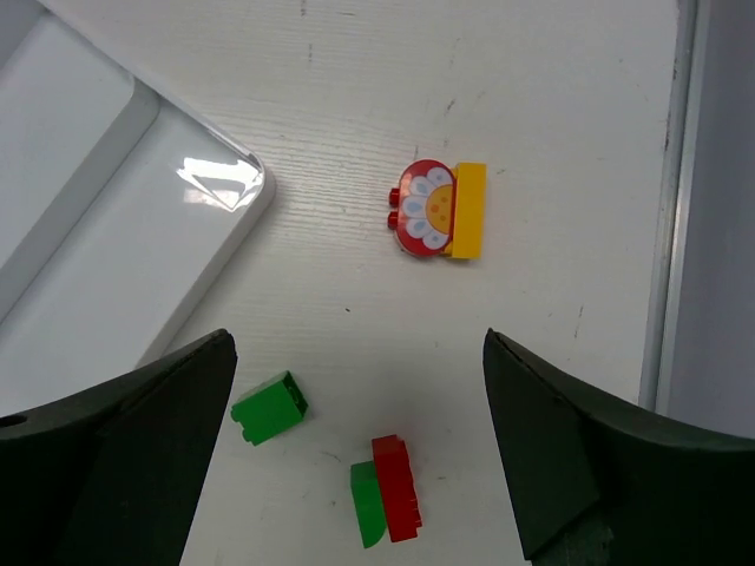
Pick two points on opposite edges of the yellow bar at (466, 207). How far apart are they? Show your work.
Real size ≈ 6.3 cm
Edges: (462, 258), (471, 163)
Size in the image = sqrt((471 - 462)^2 + (258 - 163)^2) = 95 px
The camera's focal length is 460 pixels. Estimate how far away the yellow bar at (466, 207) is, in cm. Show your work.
Distance from the camera = focal length * real size / size in the image = 460 * 6.3 / 95 = 30.5 cm
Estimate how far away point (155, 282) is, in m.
0.330
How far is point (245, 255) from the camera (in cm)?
33.4
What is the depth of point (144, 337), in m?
0.331
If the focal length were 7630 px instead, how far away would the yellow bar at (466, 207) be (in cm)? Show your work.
Distance from the camera = focal length * real size / size in the image = 7630 * 6.3 / 95 = 506.0 cm
